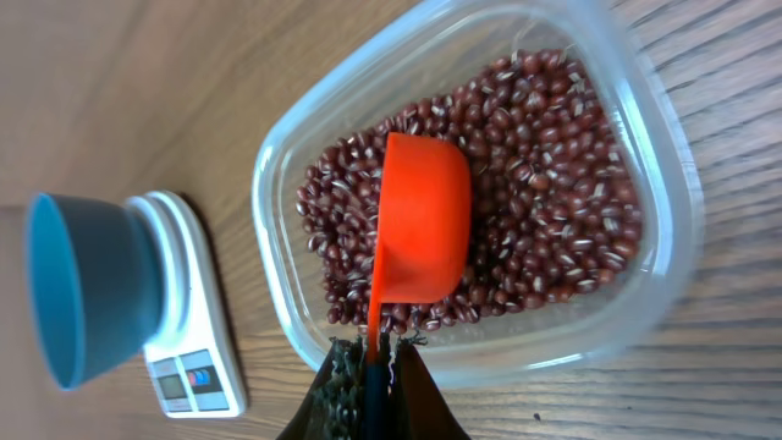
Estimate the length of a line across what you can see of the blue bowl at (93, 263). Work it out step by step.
Physical size ≈ 14.2 cm
Edge pixels: (85, 198), (107, 371)
Size in pixels = √((107 - 85)² + (371 - 198)²) = 174 px
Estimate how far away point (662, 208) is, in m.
0.087
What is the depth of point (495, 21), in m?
0.120
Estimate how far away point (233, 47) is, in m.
0.321
